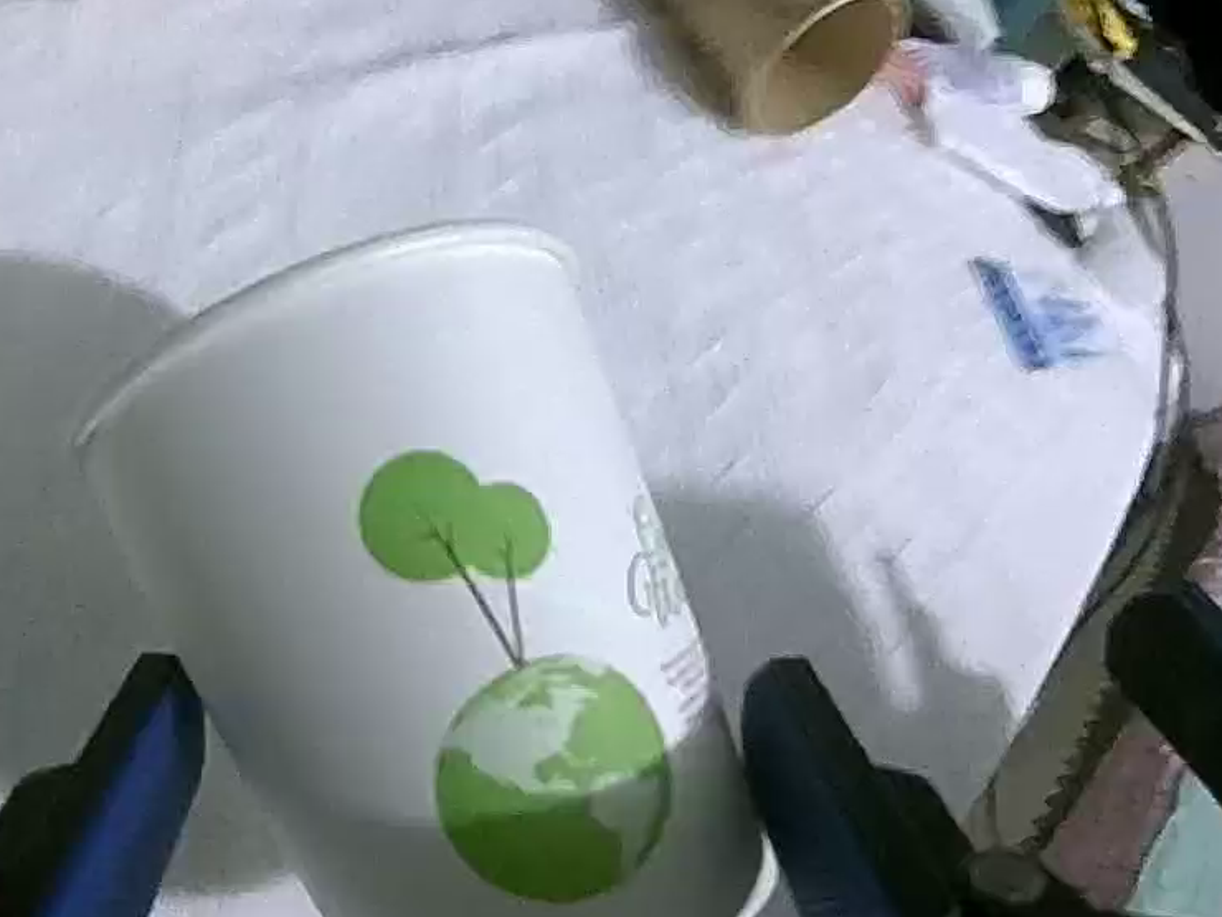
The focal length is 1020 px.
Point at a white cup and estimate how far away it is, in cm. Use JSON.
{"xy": [374, 494], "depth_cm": 9.7}
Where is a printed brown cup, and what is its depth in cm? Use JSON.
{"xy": [795, 25], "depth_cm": 30.1}
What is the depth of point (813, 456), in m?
0.277
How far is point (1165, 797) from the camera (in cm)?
78.1
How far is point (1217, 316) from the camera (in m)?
1.634
